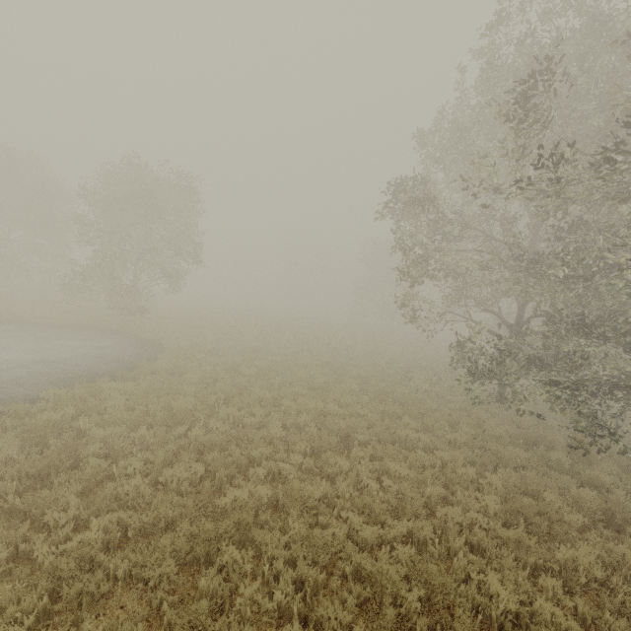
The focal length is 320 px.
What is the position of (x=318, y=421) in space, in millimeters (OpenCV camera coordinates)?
(113, 3483, 10367)

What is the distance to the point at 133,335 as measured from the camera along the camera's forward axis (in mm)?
19984

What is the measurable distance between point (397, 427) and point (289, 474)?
458cm

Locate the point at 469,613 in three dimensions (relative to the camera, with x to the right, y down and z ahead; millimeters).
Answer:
(2184, 4221, 4465)

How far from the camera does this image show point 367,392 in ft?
46.5

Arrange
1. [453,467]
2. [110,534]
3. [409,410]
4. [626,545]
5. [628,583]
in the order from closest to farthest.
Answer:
[110,534] < [628,583] < [626,545] < [453,467] < [409,410]

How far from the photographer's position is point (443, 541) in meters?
5.84

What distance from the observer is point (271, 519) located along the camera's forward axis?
622cm

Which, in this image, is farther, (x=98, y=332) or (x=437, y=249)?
(x=98, y=332)

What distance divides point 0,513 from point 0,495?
0.58 meters

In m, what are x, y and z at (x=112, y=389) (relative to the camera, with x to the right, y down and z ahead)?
(-6.44, 2.37, 10.03)

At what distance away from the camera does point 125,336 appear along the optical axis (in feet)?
63.8

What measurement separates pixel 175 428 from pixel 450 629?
716 cm

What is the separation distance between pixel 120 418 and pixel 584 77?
1696 centimetres

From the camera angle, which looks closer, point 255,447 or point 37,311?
point 255,447

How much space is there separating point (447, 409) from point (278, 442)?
834 cm

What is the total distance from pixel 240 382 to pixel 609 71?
1666 cm

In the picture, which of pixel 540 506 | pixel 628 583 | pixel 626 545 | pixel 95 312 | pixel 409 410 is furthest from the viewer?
pixel 95 312

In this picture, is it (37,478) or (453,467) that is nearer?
(37,478)

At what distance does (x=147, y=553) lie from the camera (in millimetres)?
4785

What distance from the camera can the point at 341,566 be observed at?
525 cm

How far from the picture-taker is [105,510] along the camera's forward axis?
5.47m

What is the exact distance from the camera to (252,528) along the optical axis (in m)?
5.42
